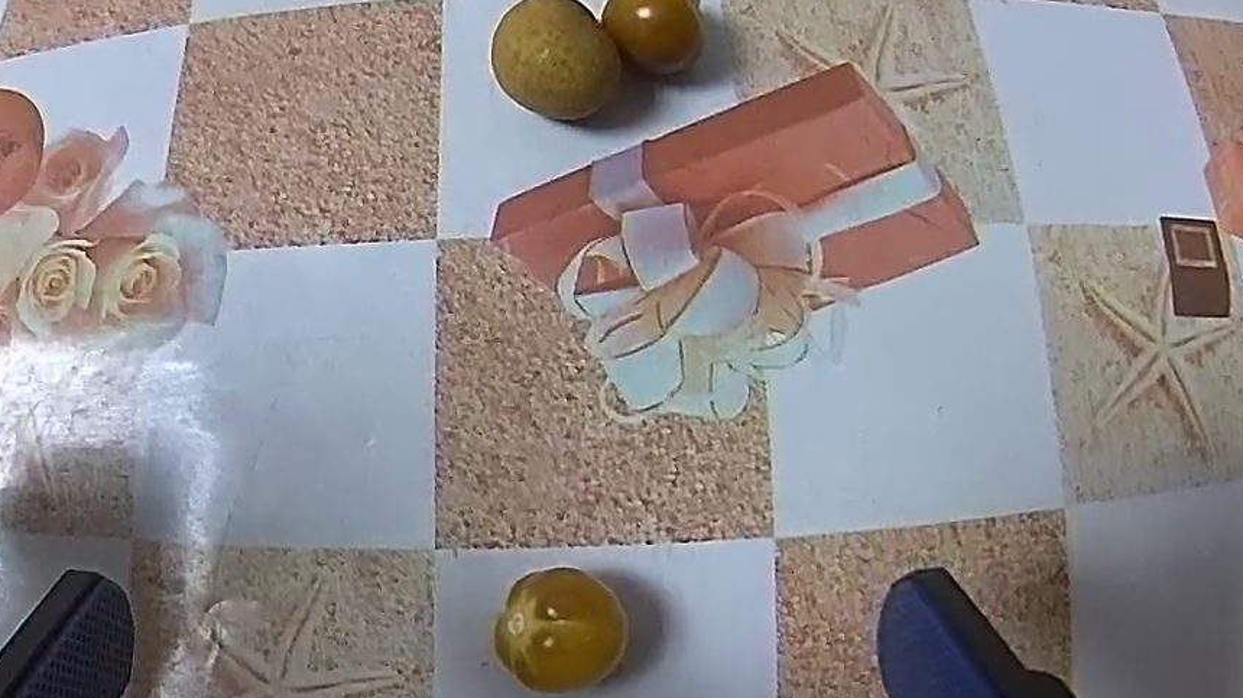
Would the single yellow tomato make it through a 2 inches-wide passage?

yes

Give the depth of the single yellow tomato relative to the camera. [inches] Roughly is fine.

6 inches

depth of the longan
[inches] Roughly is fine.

7 inches

